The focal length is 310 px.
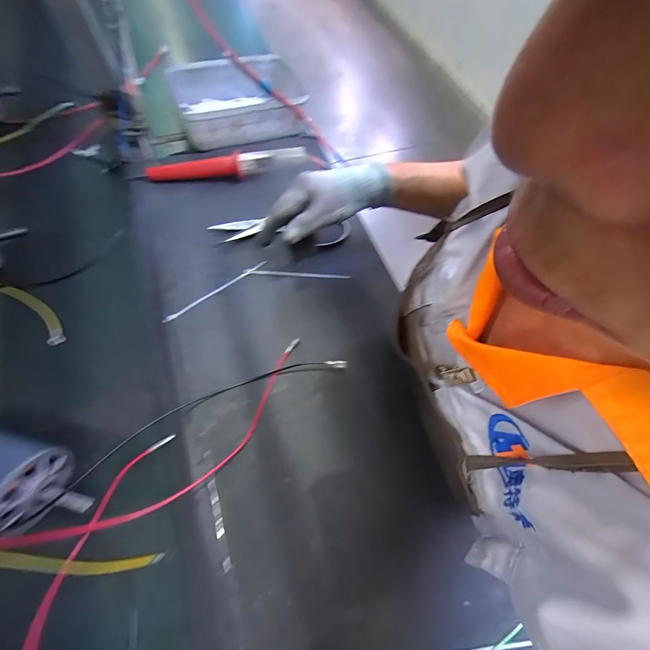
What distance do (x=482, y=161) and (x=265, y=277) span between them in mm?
293

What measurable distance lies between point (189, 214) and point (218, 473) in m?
0.369

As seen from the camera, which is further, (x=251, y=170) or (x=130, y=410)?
(x=251, y=170)

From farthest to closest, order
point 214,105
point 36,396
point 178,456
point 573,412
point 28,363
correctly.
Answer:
point 214,105, point 28,363, point 36,396, point 178,456, point 573,412

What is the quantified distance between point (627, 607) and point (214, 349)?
1.228 ft

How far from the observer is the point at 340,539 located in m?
0.301

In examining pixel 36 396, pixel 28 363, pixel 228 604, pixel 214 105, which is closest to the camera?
pixel 228 604

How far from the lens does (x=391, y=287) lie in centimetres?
42.4

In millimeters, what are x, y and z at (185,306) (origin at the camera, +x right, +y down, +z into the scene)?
(-186, -24, 408)

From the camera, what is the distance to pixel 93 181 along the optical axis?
1.601 feet

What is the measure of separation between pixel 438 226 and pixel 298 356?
0.216 m

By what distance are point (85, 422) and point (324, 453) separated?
272 millimetres

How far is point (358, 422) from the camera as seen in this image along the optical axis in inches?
14.18

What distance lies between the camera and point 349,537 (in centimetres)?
30.2

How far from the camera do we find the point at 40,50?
0.545 m

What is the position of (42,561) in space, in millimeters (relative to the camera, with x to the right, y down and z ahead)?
(-249, 208, 270)

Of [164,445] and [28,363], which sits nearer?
[164,445]

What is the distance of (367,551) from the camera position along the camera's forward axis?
0.297m

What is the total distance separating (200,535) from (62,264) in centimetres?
40.2

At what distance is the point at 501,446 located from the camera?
0.191m

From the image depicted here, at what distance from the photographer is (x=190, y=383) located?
0.364m

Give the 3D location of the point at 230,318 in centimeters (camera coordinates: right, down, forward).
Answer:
(-12.4, -0.9, 40.2)

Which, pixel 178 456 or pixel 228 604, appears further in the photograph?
pixel 178 456
